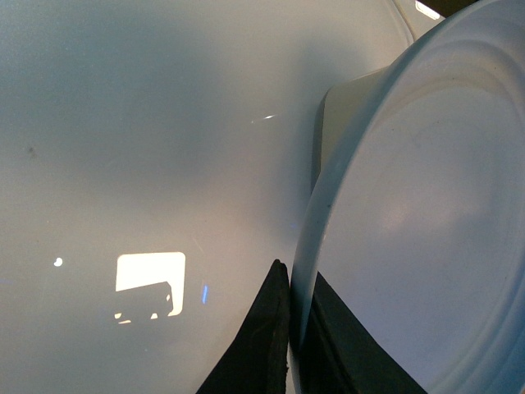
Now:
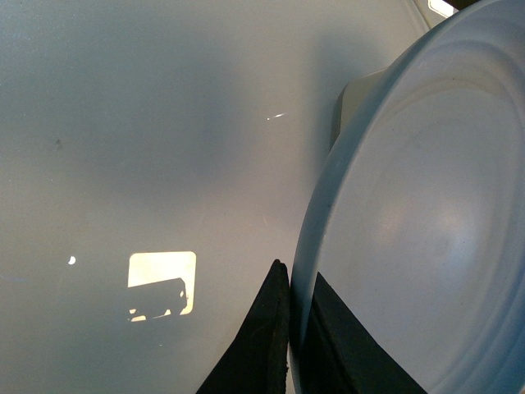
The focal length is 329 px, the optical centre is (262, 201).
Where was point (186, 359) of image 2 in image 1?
[174, 364]
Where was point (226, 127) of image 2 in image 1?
[212, 131]
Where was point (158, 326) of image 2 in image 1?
[144, 330]
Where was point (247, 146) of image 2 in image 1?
[233, 149]
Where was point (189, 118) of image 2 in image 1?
[174, 122]
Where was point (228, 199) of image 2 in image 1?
[215, 202]
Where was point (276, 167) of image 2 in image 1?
[263, 170]
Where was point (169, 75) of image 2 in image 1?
[154, 79]
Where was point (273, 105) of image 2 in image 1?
[259, 109]
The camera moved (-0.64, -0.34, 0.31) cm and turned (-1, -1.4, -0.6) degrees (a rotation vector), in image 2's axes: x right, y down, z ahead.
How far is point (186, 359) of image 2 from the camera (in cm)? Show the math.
Same point in image 1: (174, 364)
Lens distortion: small
Corrected for the turn = (174, 364) rotated by (1, 1.4, 0.6) degrees = (182, 355)
Shift in x = 182 - 186 = -4 px, too small to triangulate
Depth ≈ 36.6 cm
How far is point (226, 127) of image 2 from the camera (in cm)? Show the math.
Same point in image 1: (212, 131)
Lens distortion: small
Corrected for the turn = (212, 131) rotated by (1, 1.4, 0.6) degrees = (221, 125)
Shift in x = 221 - 226 = -5 px, too small to triangulate
Depth ≈ 39.1 cm
